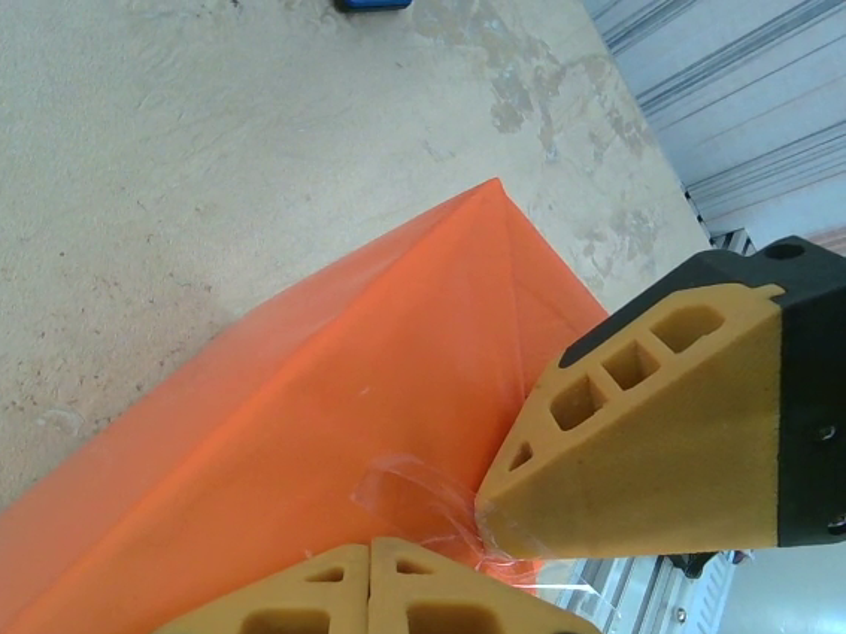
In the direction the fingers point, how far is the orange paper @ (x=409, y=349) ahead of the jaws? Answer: About 1.1 in.
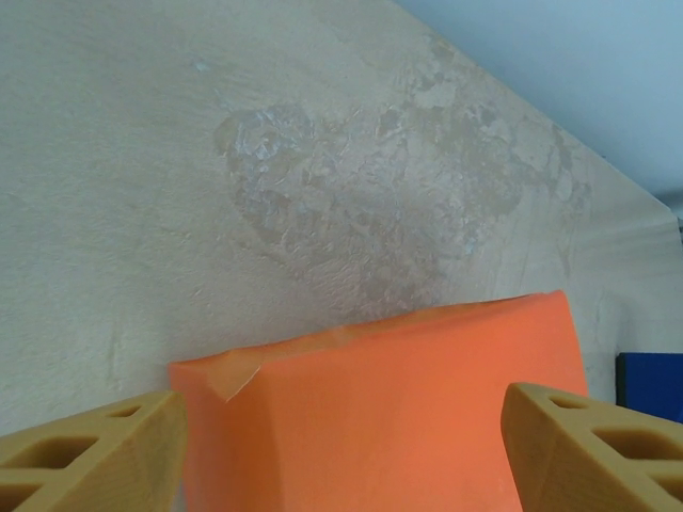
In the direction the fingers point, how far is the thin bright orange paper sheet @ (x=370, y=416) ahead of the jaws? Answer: About 0.5 in.
